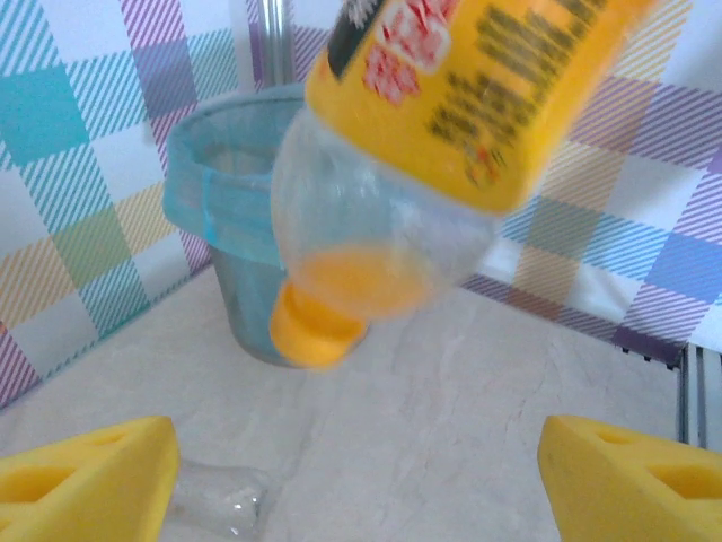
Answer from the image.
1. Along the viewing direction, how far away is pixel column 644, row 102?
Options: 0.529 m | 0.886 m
0.529 m
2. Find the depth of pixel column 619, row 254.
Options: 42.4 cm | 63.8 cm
63.8 cm
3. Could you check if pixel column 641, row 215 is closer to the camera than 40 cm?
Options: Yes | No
No
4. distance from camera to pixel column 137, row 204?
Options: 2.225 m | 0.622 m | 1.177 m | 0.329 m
0.622 m
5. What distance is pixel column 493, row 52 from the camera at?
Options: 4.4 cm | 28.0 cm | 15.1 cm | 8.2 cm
8.2 cm
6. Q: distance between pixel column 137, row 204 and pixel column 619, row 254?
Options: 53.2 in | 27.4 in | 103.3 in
27.4 in
